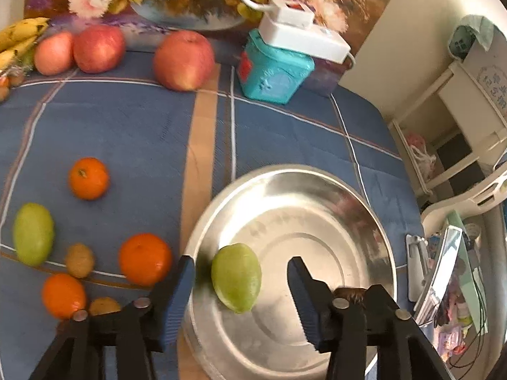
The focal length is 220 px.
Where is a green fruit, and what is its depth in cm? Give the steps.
Position in the image: (235, 267)
Edges: (213, 284), (261, 272)
Size in pixels = √((261 - 213)² + (284 - 272)²) = 49 px
True size ≈ 3.5 cm
Distance from the camera = focal length × true size / size in pixels = 220 × 3.5 / 49 = 15.7 cm
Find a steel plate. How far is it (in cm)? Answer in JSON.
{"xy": [285, 211], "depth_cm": 22.1}
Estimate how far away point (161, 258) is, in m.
0.142
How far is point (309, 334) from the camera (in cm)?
7.6
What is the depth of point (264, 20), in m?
0.193
